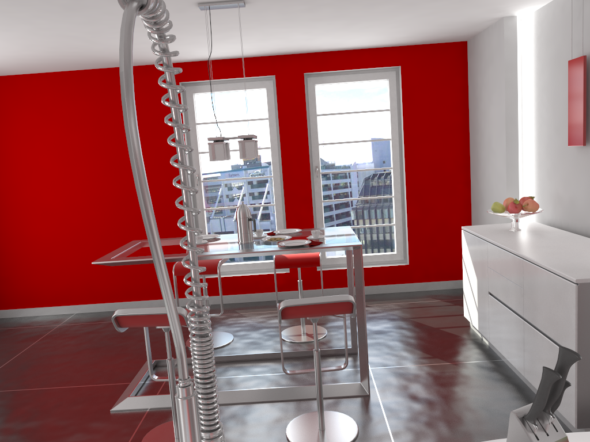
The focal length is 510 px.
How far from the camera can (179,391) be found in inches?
25.1

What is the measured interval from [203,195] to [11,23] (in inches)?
101

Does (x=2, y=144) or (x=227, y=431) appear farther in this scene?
(x=2, y=144)

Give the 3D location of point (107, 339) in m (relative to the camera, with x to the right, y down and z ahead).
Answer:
(-1.74, 1.10, 4.74)

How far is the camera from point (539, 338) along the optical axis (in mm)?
2961

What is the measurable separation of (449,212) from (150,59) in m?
3.45

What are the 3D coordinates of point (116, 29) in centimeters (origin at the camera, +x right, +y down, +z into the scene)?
(-133, -144, 382)

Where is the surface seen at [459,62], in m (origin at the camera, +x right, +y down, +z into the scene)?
(1.69, -1.64, 5.26)

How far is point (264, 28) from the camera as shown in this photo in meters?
4.12

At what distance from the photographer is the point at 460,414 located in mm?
3005

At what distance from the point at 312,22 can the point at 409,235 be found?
2.51 meters

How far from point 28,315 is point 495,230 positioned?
4.92 metres

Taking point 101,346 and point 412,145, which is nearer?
point 101,346

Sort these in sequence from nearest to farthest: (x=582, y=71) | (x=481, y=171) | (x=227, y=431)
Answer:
(x=227, y=431)
(x=582, y=71)
(x=481, y=171)

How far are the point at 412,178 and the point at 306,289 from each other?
5.42 ft

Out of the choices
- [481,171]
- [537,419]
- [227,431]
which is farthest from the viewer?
[481,171]

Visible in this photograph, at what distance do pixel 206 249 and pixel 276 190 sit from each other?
2.28m

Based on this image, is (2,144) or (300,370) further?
(2,144)

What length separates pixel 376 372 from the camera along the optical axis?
3653 millimetres

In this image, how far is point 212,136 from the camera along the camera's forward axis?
217 inches

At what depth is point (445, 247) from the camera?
5.52 meters

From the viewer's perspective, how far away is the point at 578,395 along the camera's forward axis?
2597 millimetres

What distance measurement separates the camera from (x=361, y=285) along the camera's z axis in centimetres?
322
